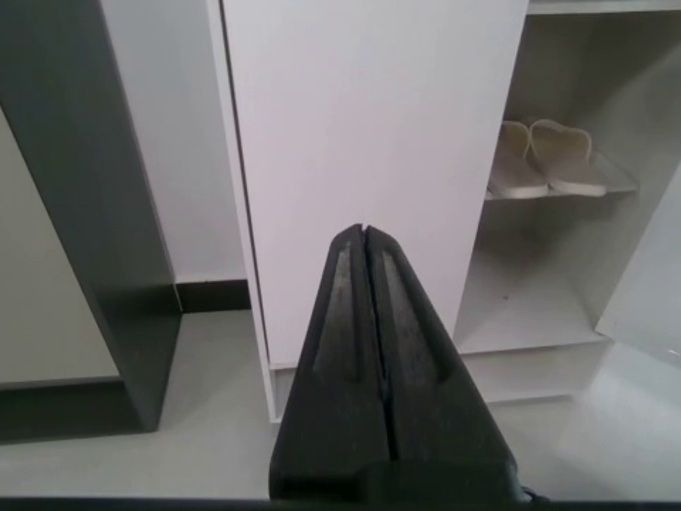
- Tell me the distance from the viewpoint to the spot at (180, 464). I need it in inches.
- 23.5 inches
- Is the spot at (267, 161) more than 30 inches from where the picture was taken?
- no
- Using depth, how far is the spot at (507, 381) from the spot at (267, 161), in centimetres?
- 47.5 centimetres
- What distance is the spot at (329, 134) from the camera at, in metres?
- 0.394 metres
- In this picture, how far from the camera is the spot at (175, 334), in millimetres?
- 759 millimetres
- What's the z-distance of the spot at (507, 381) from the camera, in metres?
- 0.661 metres
